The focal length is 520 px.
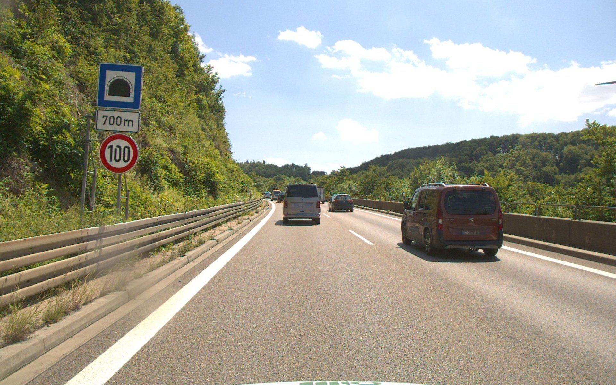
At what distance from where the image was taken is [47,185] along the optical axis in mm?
11470

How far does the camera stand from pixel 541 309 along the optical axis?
712 centimetres

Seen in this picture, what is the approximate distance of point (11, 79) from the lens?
12363 millimetres

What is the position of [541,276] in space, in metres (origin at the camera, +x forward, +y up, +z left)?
(9.93, -1.59, -4.38)

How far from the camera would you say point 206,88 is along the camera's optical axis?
69.8 m

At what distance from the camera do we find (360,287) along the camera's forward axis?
8.53 m

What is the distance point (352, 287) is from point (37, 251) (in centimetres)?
459

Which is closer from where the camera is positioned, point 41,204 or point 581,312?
point 581,312

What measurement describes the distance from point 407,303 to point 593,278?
4582mm

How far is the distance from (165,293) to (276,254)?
5.24m

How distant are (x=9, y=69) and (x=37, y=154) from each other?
2.07 meters

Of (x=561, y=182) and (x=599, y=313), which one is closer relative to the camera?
(x=599, y=313)

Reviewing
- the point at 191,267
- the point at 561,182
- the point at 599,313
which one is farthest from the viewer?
the point at 561,182

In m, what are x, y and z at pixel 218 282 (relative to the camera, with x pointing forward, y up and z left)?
(8.78, -1.50, 1.61)

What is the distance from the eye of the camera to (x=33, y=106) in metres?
12.2

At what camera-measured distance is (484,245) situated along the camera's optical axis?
1208 centimetres

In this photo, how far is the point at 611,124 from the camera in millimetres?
24372

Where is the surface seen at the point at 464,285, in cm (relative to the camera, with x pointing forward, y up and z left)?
(890, -157, -260)

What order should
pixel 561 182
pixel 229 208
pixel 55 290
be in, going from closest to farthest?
1. pixel 55 290
2. pixel 229 208
3. pixel 561 182

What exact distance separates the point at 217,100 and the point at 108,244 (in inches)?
2783

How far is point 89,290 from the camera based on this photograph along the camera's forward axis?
6160 mm

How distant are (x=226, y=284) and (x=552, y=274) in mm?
6359

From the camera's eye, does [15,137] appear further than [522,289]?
Yes
